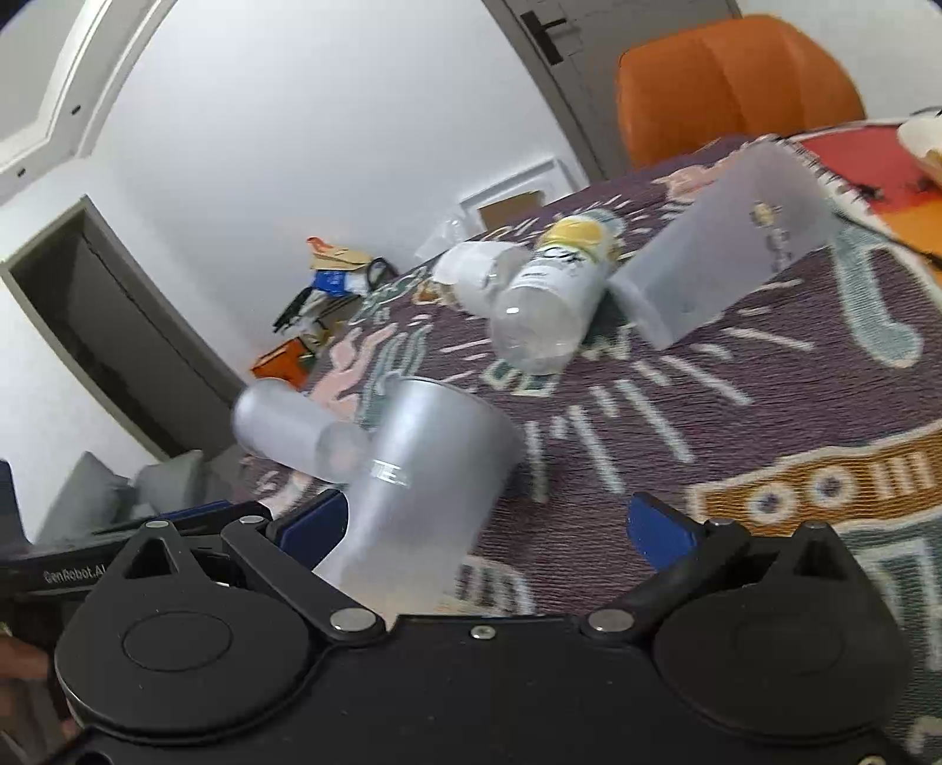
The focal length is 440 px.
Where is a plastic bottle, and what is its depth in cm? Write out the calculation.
Position in the image: (541, 319)
Edge pixels: (521, 269), (597, 306)
Apparent span = √((597 − 521)² + (306 − 269)²) = 85 px
Real span ≈ 5.7 cm
Distance = focal length × real span / apparent span = 440 × 5.7 / 85 = 29.5 cm
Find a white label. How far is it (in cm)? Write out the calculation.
Position in the image: (557, 269)
Edge pixels: (528, 262), (601, 292)
Apparent span = √((601 − 528)² + (292 − 262)²) = 79 px
Real span ≈ 5.5 cm
Distance = focal length × real span / apparent span = 440 × 5.5 / 79 = 30.6 cm
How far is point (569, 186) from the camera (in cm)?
158.5
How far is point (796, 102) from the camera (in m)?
0.491
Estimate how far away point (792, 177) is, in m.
0.192
